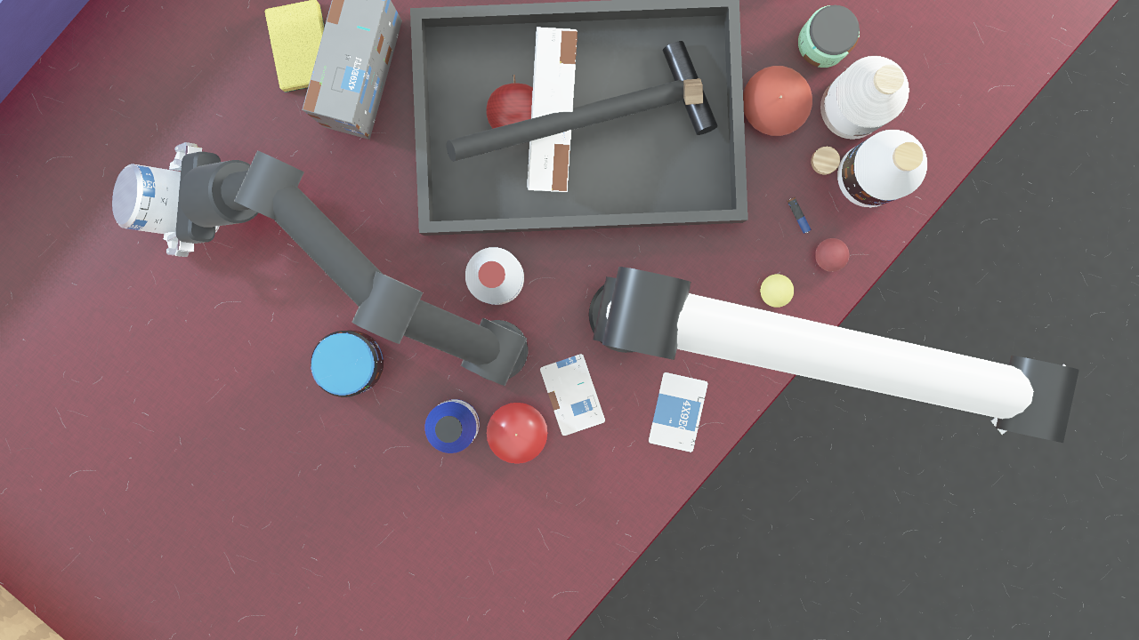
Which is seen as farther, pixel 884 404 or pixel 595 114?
pixel 884 404

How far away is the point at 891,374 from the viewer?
205.1cm

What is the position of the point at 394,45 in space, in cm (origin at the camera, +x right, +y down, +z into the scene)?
(-20.7, -32.5, 256.5)

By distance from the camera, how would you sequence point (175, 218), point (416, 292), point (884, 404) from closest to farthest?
point (416, 292), point (175, 218), point (884, 404)

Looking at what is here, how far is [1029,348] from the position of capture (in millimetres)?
3286

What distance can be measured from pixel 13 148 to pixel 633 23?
0.751 metres

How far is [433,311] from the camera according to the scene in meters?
2.306

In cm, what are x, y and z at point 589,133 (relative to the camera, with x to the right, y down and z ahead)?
(2.4, -22.1, 257.0)

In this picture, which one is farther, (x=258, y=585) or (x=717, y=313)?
(x=258, y=585)

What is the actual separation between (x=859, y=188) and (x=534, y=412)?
456 millimetres

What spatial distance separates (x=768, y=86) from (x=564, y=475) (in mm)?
517

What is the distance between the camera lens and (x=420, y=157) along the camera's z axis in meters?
2.498

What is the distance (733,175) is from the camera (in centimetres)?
252.1

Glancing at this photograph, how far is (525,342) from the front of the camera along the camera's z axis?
254.1cm

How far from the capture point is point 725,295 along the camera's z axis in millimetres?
2573

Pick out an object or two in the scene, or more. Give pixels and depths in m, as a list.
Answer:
- block (693,92): 2.510 m

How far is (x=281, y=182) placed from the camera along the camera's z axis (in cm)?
227.8

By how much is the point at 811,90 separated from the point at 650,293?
2.282 feet
